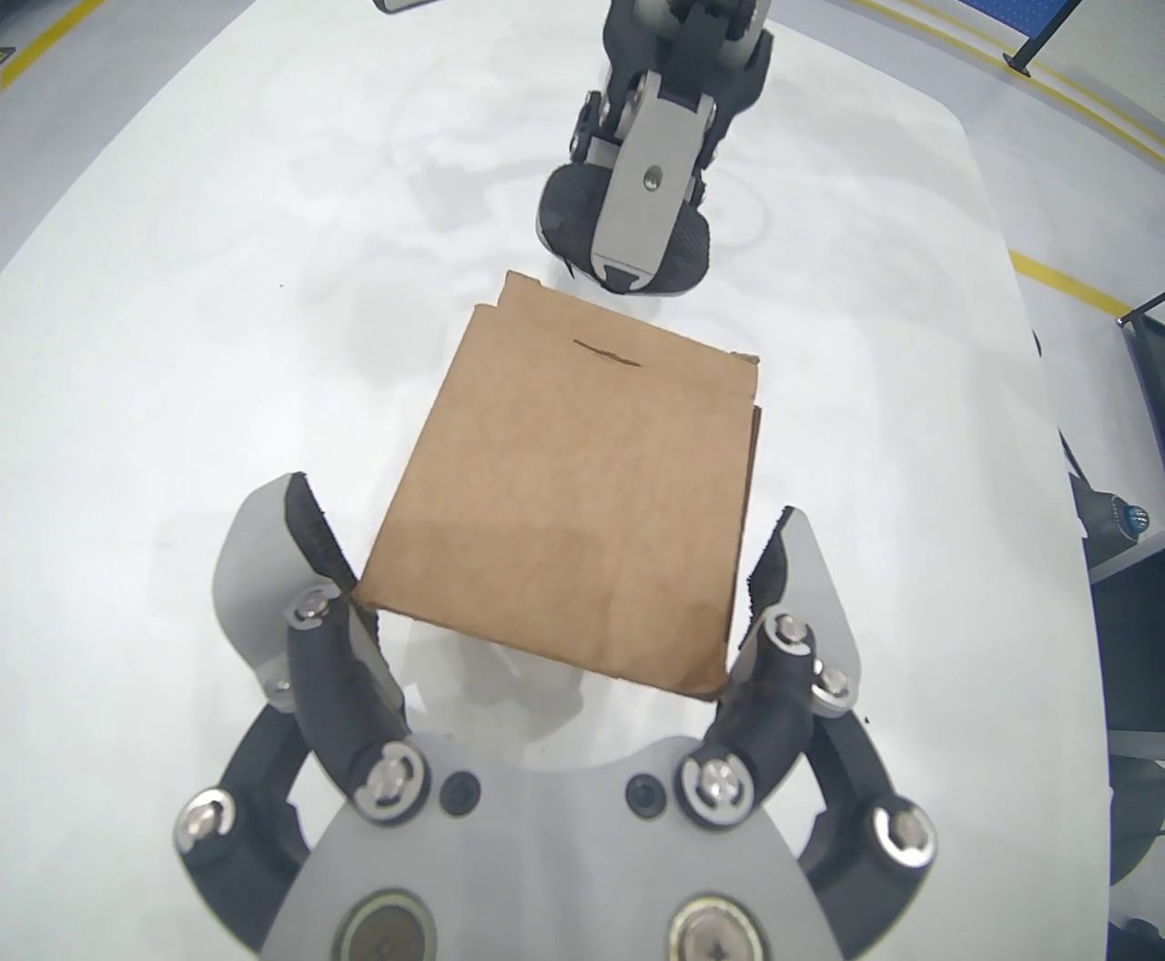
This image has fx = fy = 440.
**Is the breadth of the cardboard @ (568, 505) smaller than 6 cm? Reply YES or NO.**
NO.

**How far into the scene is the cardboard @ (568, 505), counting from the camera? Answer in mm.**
Roughly 98 mm.

